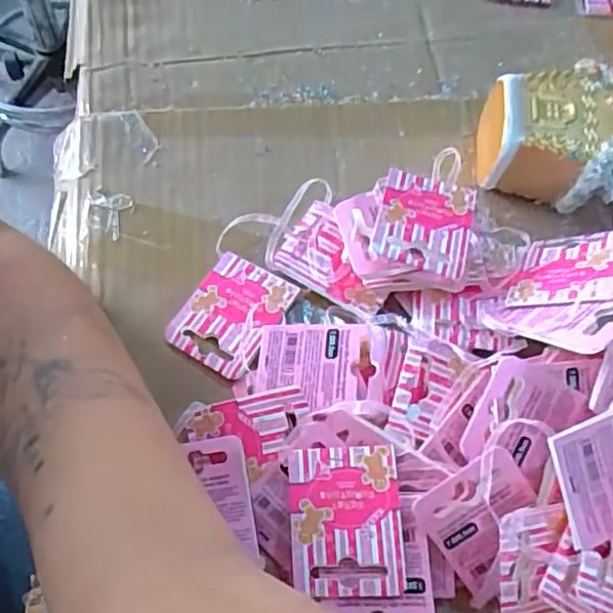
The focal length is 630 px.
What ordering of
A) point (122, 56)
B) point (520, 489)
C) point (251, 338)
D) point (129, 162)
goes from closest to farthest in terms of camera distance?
point (520, 489)
point (251, 338)
point (129, 162)
point (122, 56)

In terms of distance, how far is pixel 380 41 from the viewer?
418 mm

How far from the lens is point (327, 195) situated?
0.35 meters

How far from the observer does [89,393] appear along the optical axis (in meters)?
0.20

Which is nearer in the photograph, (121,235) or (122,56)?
(121,235)

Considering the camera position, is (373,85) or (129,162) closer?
(129,162)

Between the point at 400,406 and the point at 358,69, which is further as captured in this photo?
the point at 358,69

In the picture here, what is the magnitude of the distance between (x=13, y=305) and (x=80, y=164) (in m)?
0.15

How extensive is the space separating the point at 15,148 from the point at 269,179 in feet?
3.48

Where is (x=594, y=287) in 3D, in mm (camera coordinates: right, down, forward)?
(127, -7, 302)

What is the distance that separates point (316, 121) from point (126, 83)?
12.3 cm

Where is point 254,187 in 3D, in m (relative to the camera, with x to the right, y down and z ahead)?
(-0.032, -0.066, 0.361)

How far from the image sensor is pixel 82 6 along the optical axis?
41.9 centimetres

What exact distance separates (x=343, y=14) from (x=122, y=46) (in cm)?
14.3

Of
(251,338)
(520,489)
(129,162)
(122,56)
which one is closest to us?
(520,489)

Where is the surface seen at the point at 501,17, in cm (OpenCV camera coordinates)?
(12.2, -18.4, 43.9)

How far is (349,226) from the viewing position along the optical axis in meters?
0.33

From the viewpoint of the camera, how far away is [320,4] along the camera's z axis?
0.43 metres

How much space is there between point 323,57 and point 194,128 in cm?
9.7

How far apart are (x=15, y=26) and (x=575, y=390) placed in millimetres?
1268

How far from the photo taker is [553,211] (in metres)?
0.36

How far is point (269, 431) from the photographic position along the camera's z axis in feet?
0.93

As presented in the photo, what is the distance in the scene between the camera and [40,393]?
0.20 m
